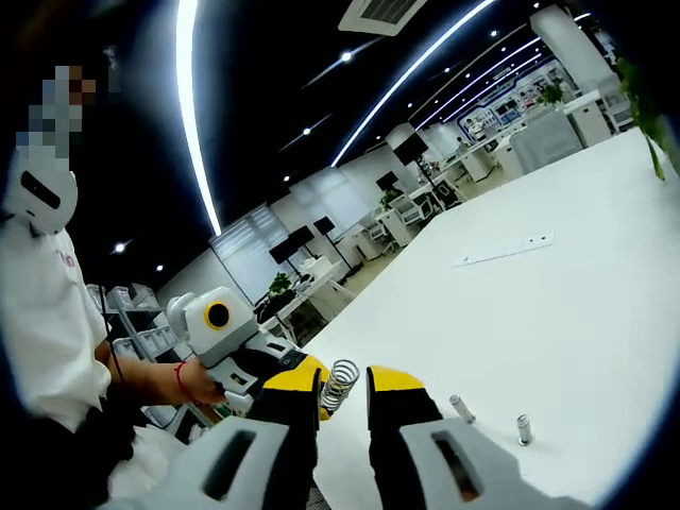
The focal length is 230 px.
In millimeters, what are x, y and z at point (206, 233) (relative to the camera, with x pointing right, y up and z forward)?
(-2994, 654, 4190)

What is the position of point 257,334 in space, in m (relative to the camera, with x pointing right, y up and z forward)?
(-0.095, -0.078, 0.225)

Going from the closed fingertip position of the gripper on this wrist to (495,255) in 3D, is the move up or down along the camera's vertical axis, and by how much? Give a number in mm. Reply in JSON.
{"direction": "up", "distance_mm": 80}

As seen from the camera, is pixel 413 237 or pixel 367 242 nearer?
pixel 413 237

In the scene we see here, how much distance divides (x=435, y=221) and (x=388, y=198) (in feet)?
10.600

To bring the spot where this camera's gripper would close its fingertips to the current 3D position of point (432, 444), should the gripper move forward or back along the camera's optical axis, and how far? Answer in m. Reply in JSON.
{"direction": "back", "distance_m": 0.083}

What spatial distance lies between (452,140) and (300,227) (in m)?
5.171

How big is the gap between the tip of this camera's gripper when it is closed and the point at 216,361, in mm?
145

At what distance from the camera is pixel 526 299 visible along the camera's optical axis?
274 mm

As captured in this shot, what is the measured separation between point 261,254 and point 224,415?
11.134 ft

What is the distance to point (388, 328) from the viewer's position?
0.535 metres

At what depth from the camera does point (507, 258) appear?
0.402 m

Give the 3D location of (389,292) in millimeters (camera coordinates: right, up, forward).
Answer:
(151, -99, 740)

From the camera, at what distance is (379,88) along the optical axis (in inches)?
132.03

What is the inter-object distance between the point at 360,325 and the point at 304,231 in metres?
4.335

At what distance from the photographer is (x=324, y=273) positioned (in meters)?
2.448

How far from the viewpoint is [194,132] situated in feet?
4.614

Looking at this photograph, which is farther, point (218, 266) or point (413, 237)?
point (218, 266)

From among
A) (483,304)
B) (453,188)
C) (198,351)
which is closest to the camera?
(198,351)

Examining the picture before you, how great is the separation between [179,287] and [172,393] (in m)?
4.927

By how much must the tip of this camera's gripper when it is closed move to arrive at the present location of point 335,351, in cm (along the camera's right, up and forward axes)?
(-3.1, -19.4, 49.2)

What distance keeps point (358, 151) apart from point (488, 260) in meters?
6.057

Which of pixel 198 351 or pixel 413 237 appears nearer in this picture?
pixel 198 351

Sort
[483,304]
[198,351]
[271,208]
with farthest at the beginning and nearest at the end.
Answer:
[271,208], [483,304], [198,351]

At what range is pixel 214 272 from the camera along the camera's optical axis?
4.175 meters

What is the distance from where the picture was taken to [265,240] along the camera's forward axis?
470.4 cm

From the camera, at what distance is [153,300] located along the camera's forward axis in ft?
7.925
